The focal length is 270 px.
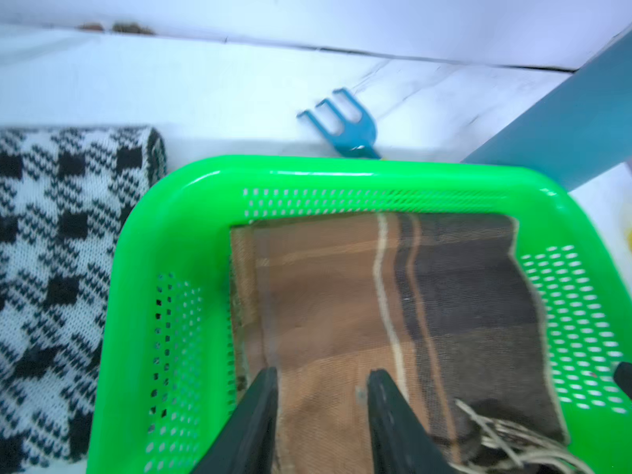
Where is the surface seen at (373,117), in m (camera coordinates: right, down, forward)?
(0.073, -0.141, 0.332)

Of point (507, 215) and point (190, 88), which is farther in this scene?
point (190, 88)

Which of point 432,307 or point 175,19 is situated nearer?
point 432,307

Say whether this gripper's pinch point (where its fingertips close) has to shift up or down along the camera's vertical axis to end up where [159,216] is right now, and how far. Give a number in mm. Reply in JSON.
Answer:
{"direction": "up", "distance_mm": 61}

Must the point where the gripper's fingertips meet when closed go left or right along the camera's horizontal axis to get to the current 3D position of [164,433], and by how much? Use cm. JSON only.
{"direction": "left", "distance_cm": 8.7}

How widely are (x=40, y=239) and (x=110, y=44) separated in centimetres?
24.0

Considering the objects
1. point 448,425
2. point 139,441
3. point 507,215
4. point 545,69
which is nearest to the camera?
point 139,441

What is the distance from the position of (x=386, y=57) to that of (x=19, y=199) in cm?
44.0

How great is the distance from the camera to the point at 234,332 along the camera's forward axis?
8.06 inches

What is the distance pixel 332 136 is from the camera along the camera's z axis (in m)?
0.319

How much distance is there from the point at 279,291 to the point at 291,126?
20.2cm

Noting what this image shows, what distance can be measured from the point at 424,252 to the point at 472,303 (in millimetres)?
61

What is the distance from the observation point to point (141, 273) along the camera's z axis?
0.151 meters

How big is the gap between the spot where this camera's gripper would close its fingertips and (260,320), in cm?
11.1

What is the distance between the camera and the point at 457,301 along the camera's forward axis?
0.228 m

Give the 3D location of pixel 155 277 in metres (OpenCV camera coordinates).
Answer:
(-0.093, 0.022, 0.159)

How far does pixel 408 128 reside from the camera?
36.0 centimetres

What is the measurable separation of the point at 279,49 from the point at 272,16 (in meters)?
0.036

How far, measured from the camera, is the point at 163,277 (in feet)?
0.544

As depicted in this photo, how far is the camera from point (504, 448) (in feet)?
0.626

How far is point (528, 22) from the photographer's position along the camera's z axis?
0.385m

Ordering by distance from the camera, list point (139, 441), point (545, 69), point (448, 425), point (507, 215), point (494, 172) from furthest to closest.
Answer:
point (545, 69) → point (507, 215) → point (494, 172) → point (448, 425) → point (139, 441)

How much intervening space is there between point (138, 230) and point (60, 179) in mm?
98

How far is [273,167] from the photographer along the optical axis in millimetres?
186

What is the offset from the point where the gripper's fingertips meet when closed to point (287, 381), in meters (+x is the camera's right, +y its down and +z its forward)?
(-0.024, 0.043, 0.088)

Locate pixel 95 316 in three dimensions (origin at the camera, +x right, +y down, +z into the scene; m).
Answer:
(-0.144, 0.049, 0.182)
